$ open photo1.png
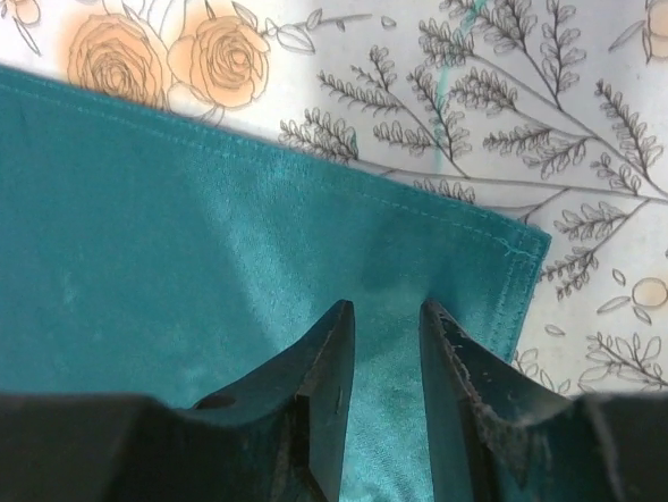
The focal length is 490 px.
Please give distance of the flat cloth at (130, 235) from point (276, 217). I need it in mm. 59
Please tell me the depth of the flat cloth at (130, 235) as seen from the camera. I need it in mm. 184
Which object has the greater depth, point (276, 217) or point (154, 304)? point (154, 304)
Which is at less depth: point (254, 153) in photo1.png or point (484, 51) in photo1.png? point (484, 51) in photo1.png
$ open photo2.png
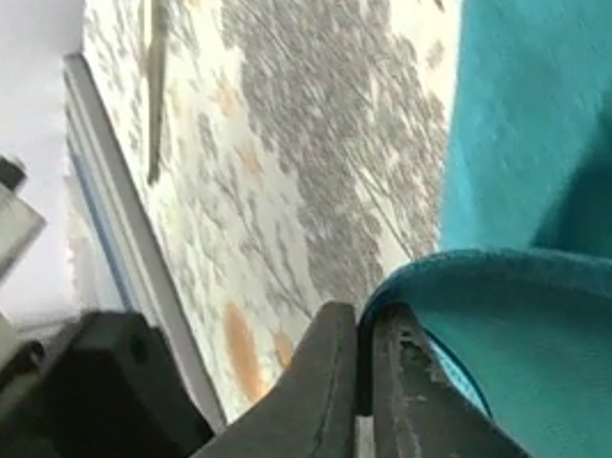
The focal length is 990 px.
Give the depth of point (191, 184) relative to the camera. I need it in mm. 421
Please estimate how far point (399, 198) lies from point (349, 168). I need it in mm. 28
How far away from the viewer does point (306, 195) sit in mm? 301
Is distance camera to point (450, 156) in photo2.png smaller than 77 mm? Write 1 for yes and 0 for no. 0
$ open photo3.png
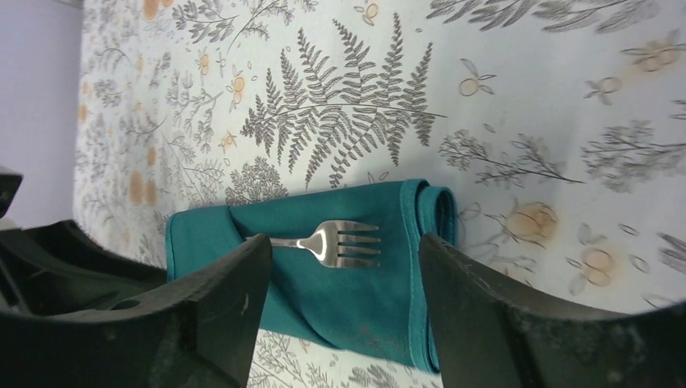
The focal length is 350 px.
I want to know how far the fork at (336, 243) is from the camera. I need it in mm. 188
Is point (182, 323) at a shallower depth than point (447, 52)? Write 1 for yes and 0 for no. 1
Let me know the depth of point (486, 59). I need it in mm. 153
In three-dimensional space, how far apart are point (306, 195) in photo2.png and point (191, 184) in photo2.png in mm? 129
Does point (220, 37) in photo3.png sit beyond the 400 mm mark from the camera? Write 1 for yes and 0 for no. 0
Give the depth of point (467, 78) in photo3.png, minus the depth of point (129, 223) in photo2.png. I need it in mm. -387
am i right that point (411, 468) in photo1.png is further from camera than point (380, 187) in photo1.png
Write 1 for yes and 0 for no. 1
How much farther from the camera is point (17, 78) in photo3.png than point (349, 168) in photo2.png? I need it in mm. 247
